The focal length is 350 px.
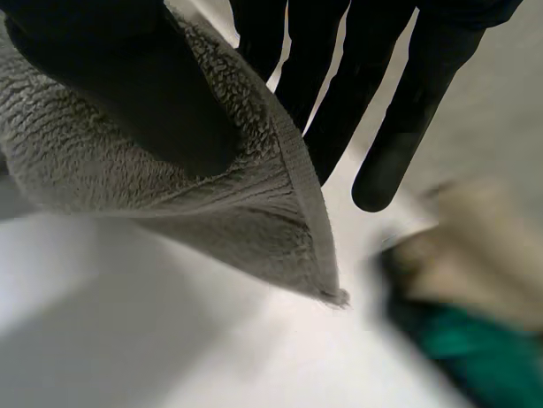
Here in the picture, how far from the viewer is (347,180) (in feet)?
1.819

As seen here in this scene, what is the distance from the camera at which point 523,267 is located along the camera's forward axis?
1.026 feet

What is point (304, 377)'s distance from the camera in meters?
0.252

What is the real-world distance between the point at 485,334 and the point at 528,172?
1.451 ft

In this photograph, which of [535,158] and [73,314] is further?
[535,158]

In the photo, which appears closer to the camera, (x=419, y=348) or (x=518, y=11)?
(x=419, y=348)

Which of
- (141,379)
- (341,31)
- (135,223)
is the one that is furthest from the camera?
(341,31)

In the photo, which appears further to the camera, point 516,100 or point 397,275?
point 516,100

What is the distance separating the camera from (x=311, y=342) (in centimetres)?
28.0

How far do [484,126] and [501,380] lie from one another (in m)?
0.475

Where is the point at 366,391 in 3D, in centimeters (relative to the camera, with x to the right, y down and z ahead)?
(7.6, 15.0, 28.0)

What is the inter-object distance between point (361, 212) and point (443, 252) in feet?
0.539

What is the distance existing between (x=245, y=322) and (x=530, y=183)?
0.645 metres

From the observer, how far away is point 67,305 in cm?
19.2

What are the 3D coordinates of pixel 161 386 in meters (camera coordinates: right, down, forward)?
(-0.061, 0.101, 0.191)

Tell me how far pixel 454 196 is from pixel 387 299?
0.131 metres

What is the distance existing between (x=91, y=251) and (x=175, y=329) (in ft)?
0.239

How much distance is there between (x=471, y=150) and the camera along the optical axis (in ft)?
2.187

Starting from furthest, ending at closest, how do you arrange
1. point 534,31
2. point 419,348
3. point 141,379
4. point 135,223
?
1. point 534,31
2. point 419,348
3. point 135,223
4. point 141,379

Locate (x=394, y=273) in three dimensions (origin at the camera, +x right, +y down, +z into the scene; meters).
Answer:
(0.146, 0.081, 0.414)

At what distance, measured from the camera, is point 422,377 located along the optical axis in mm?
335

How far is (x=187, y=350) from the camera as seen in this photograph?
0.213 meters

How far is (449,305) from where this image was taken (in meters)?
0.359
